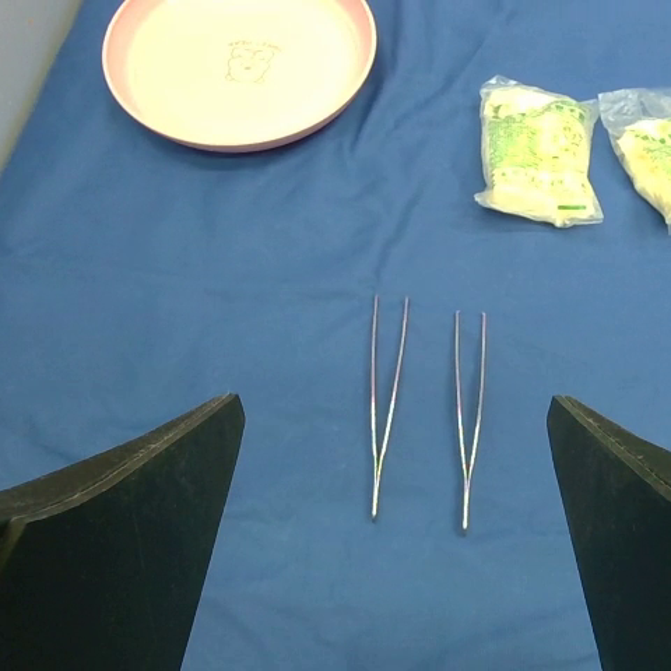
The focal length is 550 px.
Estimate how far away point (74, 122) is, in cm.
40.7
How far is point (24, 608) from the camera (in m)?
0.07
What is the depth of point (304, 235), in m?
0.37
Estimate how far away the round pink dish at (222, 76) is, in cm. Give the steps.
Physical span ≈ 19.3 cm
Opposite edges: (105, 76), (366, 76)
Apparent span = 366 − 105 = 261 px
Depth = focal length × physical span ÷ apparent span = 550 × 19.3 ÷ 261 = 40.7 cm
